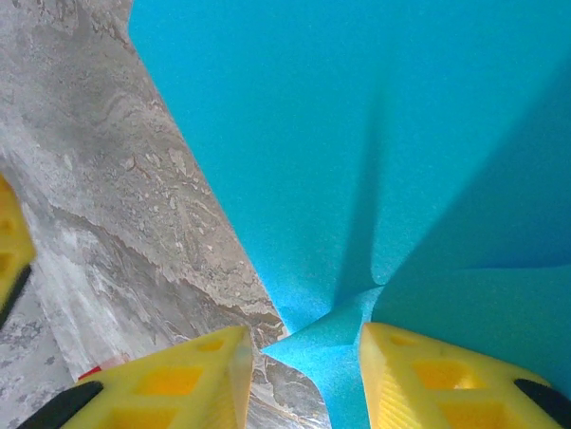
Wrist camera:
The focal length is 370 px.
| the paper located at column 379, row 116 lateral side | Right |
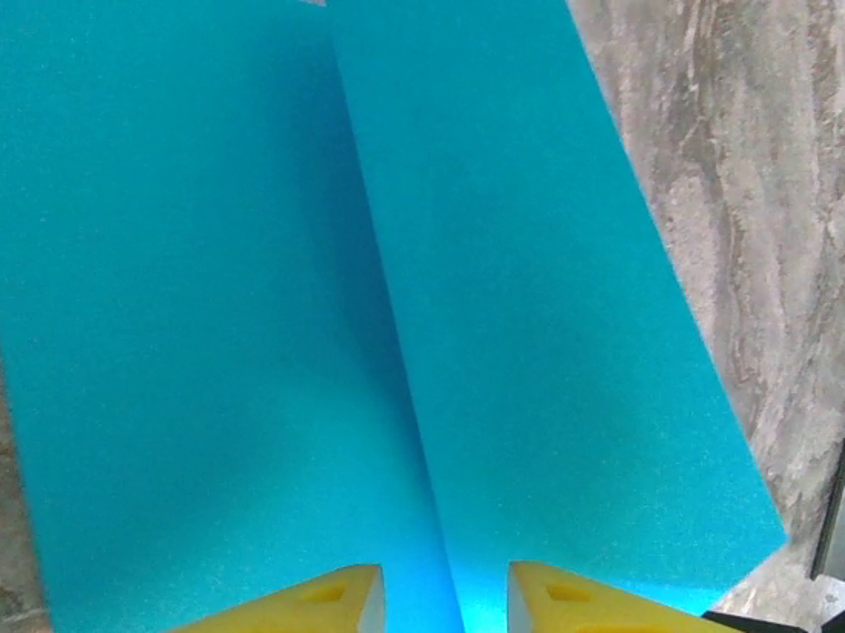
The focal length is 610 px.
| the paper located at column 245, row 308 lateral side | Left |
